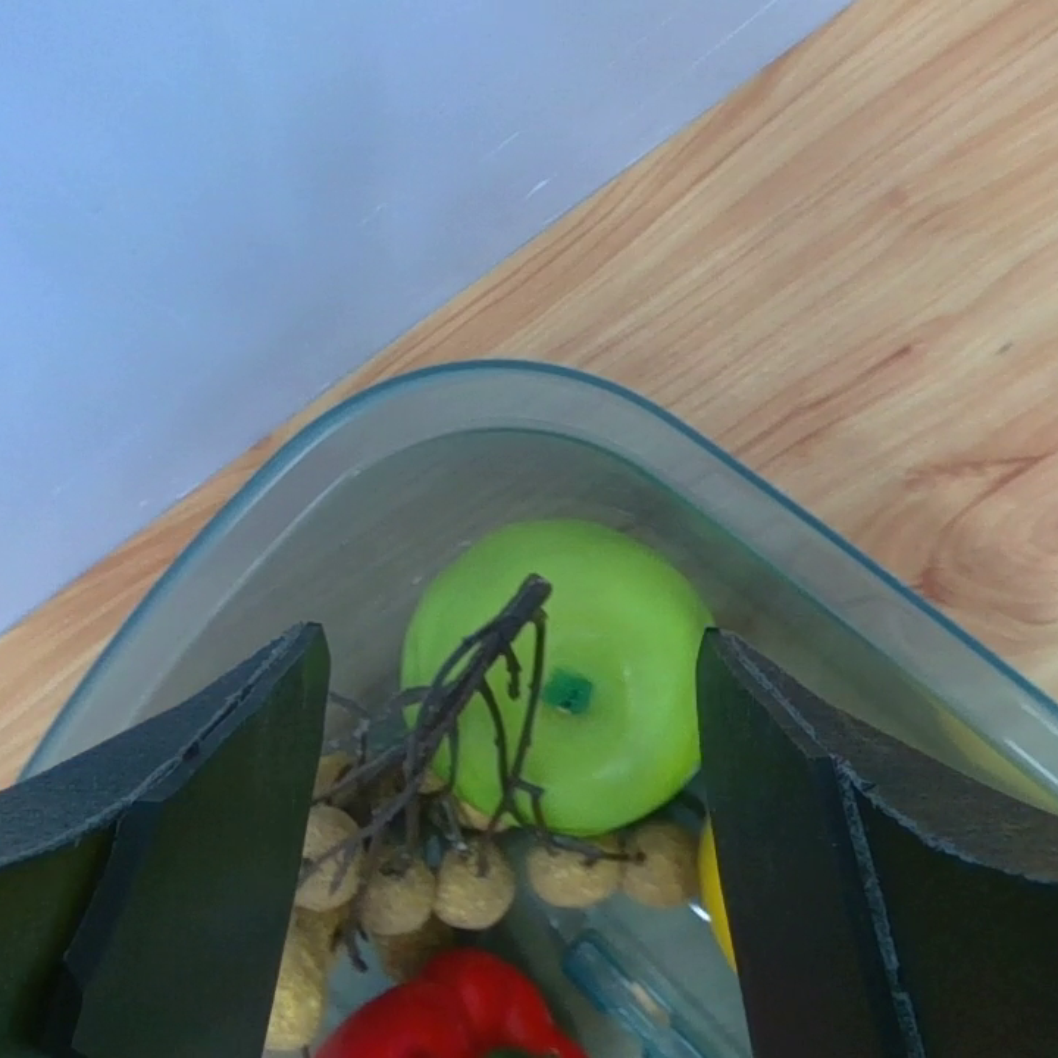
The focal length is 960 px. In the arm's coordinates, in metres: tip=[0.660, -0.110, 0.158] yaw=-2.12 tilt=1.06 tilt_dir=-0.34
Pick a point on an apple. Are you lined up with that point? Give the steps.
Apple: pixel (589, 685)
Where the gripper would land if lowered straight down: (617, 667)
Gap right in the image: about -0.005 m
Gap up in the image: about -0.005 m
Image right, in the arm's axes = (cos(yaw), sin(yaw)) = (cos(-2.12), sin(-2.12)) = (-0.522, -0.853)
Image up, in the arm's axes = (-sin(yaw), cos(yaw)) = (0.853, -0.522)
Move = gap right * image right + gap up * image up = -0.005 * (-0.522, -0.853) + (-0.005) * (0.853, -0.522) = (-0.002, 0.007) m
New position = tip + move = (0.660, -0.110) + (-0.002, 0.007) = (0.658, -0.103) m
Distance to move = sqrt((-0.002)^2 + 0.007^2) = 0.007 m
Lined up (within 0.02 m)? 0.007 < 0.02, so yes
